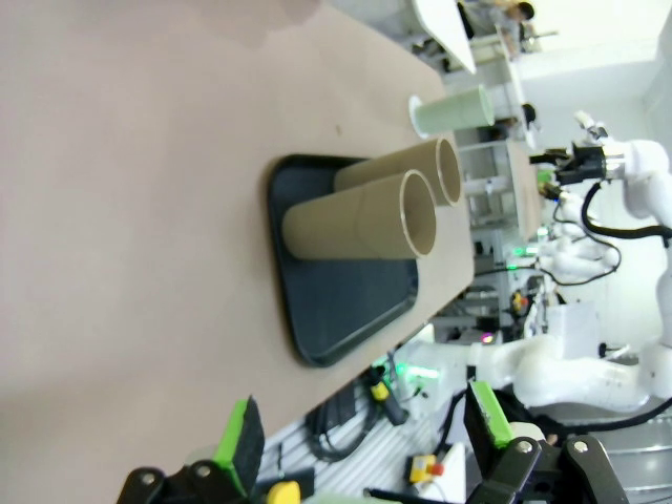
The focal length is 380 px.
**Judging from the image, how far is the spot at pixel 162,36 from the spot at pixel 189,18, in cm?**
Approximately 4.8 centimetres.

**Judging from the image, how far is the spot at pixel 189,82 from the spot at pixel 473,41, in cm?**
Approximately 359.3 centimetres.

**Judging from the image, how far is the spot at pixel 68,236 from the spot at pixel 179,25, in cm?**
Approximately 24.4 centimetres.

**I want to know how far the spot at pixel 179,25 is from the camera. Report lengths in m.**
Approximately 0.326 metres.

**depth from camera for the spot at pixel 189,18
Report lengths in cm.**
Approximately 33.6 centimetres.

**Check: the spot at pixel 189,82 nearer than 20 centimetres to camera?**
Nope.

